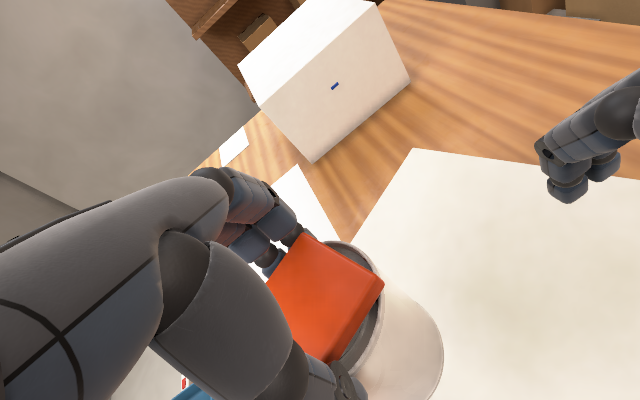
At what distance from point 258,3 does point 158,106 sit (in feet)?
3.754

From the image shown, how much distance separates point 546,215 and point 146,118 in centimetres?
278.6

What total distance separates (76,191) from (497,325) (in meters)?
3.236

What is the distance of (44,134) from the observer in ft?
7.531

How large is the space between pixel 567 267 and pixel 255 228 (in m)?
0.250

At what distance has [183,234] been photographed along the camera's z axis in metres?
0.073

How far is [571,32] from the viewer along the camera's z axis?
0.599 metres

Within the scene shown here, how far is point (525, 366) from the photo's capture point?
0.227 m

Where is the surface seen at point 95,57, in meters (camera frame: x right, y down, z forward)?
(-1.564, -0.993, 2.135)

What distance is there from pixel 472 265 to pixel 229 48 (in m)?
2.157

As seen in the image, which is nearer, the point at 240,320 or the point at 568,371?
the point at 240,320

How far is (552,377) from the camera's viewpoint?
0.707ft

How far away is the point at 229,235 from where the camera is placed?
0.467ft

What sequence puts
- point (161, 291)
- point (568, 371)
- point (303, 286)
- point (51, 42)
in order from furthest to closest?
point (51, 42) > point (568, 371) > point (303, 286) > point (161, 291)

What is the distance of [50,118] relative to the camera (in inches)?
88.62

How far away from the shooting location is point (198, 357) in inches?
2.61

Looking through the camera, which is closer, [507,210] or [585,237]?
[585,237]

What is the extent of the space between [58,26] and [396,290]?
2779mm

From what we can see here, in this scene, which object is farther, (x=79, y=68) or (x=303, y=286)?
(x=79, y=68)

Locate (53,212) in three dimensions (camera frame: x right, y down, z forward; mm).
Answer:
(-2219, 104, 2551)

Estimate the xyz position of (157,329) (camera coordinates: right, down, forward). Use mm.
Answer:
(-35, 28, 65)

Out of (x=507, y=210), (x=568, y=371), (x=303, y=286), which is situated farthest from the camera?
(x=507, y=210)

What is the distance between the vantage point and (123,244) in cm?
5.7
